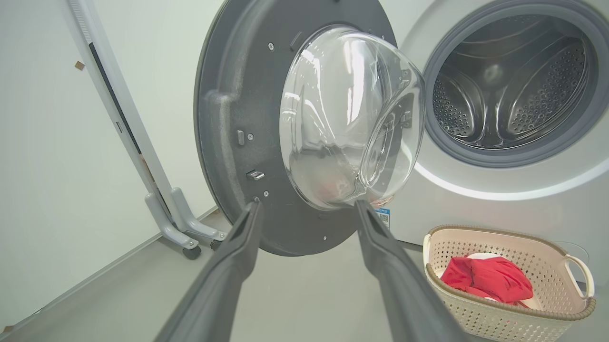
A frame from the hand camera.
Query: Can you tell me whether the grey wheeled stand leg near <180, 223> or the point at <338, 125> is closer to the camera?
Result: the point at <338, 125>
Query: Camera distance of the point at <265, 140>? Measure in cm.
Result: approximately 27.2cm
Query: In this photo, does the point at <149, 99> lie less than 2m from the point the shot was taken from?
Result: yep
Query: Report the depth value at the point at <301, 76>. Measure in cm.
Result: approximately 27.3cm
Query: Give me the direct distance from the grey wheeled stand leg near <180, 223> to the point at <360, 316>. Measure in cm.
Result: approximately 67.1cm
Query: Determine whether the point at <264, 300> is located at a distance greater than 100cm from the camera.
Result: nope
